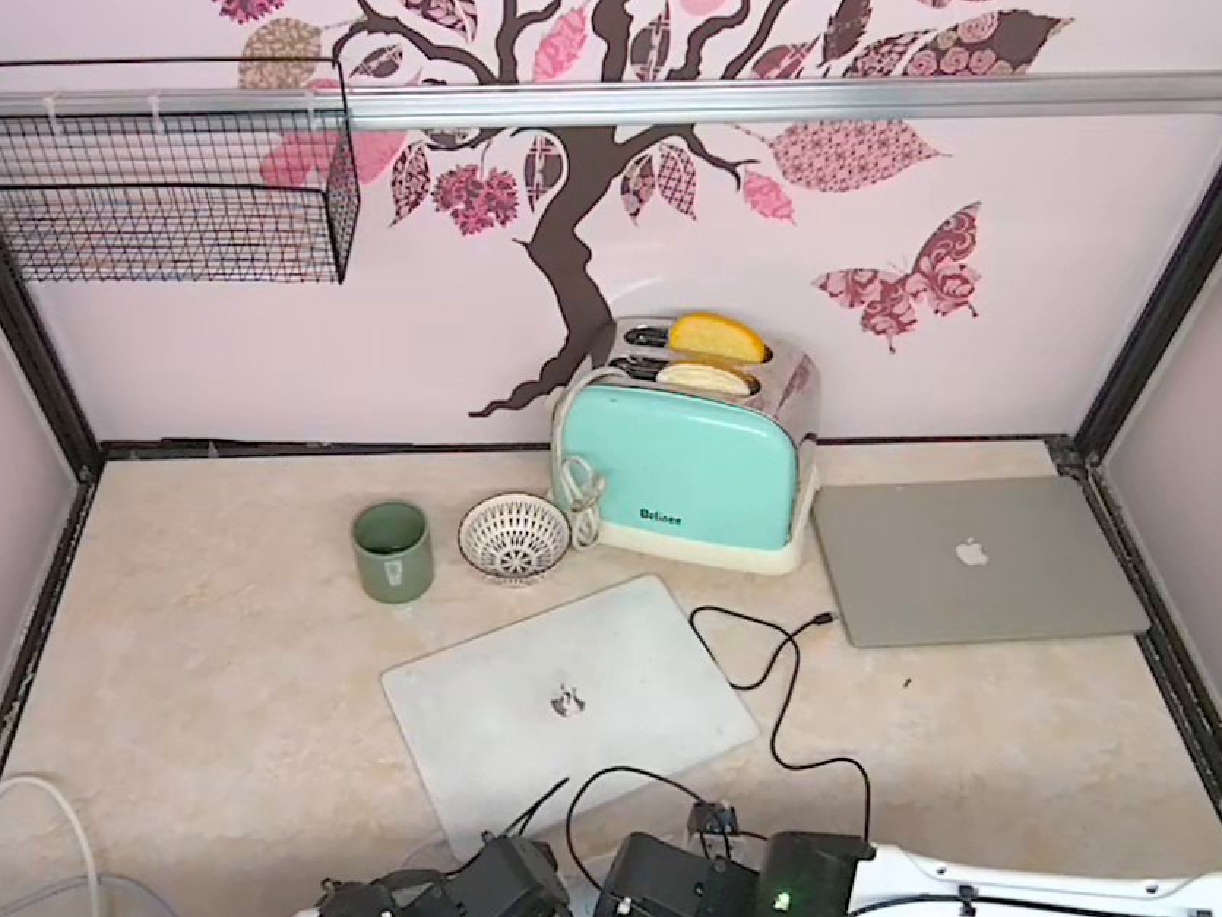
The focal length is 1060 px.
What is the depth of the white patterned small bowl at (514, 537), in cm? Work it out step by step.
True size ~ 11.6 cm
Edge pixels: (458, 537), (569, 537)
Apparent size = 569 - 458 = 111 px
Depth = focal length * true size / apparent size = 1060 * 11.6 / 111 = 110.8 cm
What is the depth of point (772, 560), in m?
1.07
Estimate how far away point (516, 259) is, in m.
1.09
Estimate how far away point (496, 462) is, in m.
1.22
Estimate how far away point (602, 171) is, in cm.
102.3
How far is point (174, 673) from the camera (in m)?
1.05
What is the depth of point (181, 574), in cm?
112.9
